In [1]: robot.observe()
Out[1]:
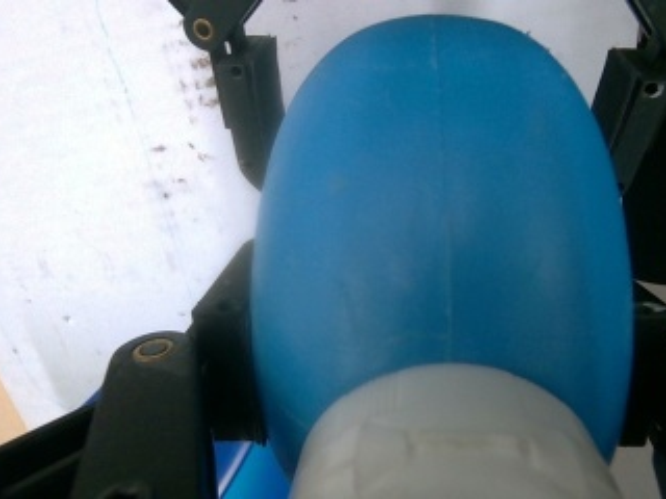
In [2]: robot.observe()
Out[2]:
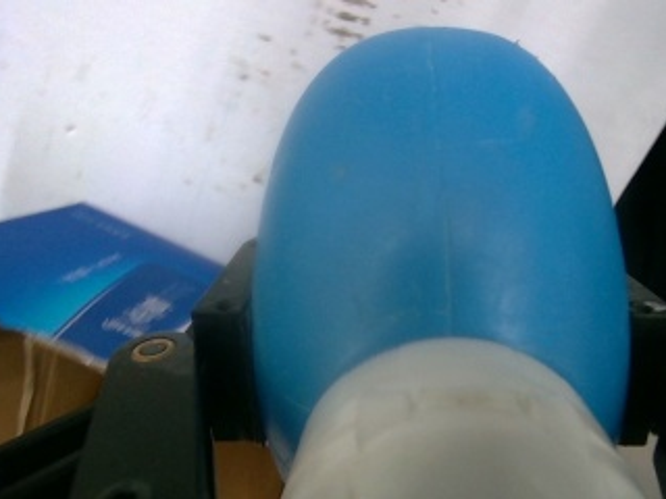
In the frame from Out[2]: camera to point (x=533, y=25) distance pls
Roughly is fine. Depth: 12 in.
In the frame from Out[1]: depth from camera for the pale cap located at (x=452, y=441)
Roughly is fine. The pale cap located at (x=452, y=441) sits about 2 in away.
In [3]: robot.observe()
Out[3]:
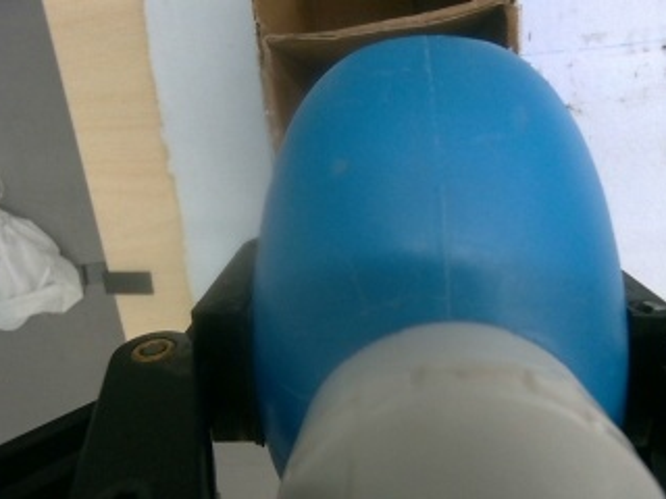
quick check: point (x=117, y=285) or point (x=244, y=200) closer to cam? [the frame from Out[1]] Point (x=244, y=200).
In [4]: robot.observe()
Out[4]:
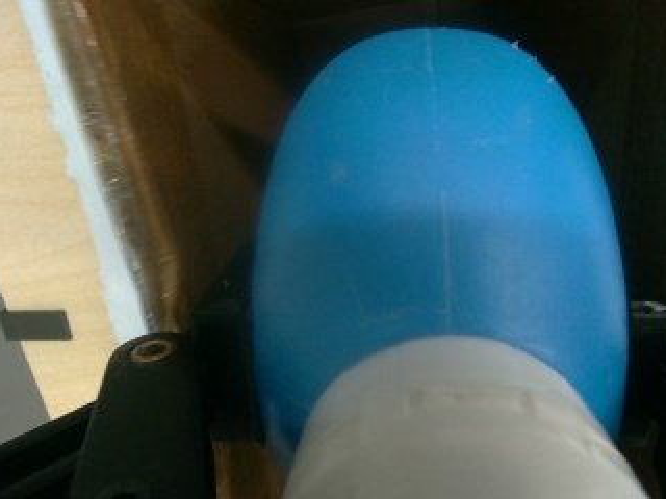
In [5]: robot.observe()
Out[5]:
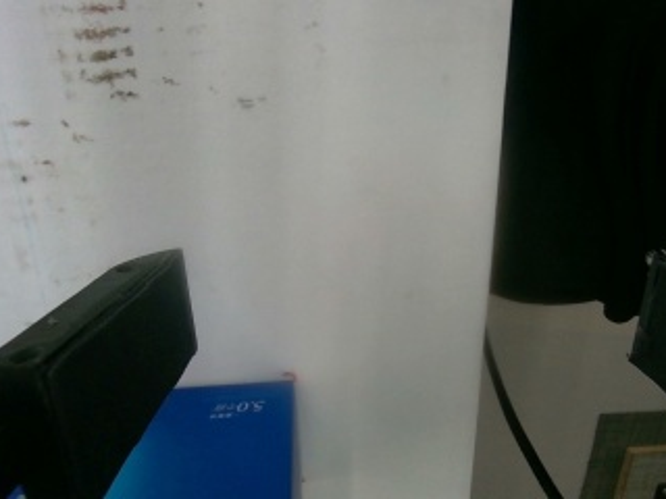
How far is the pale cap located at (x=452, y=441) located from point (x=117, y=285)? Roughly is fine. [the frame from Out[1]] I'd say 14 in.
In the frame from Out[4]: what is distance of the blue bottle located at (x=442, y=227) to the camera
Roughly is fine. Its depth is about 3 in.
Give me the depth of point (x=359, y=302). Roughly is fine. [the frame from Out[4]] That's 3 in.
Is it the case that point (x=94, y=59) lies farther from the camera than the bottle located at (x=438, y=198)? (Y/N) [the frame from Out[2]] Y
